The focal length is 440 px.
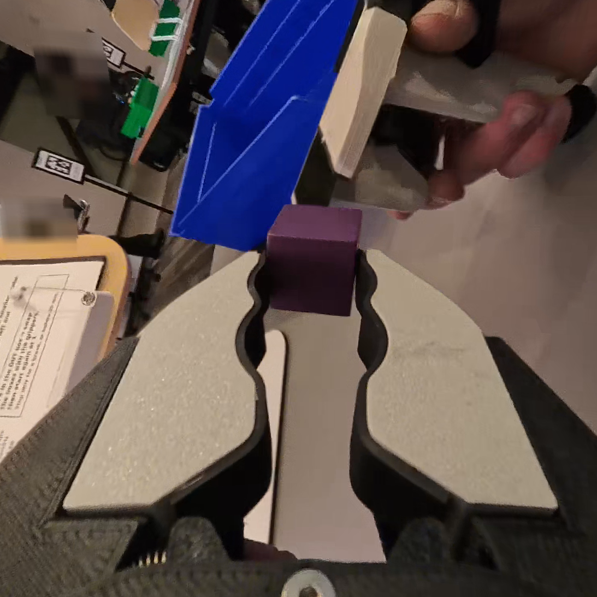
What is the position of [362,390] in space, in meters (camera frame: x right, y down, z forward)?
(0.012, 0.017, 0.081)

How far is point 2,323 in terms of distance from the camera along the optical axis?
39.7 cm

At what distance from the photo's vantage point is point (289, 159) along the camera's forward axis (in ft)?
1.28

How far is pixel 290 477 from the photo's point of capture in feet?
1.20

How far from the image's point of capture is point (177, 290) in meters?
3.64

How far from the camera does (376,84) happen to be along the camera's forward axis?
13.6cm

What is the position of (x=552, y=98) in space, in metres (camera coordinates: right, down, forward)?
(0.114, -0.090, 0.191)

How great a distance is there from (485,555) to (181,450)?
4.6 centimetres

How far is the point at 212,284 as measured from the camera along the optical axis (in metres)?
0.11

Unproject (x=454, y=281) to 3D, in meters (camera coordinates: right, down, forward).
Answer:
(0.100, -0.012, 0.277)

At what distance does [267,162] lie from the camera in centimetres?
39.3

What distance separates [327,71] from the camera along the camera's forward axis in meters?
0.52

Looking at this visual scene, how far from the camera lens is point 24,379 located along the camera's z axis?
0.37 metres
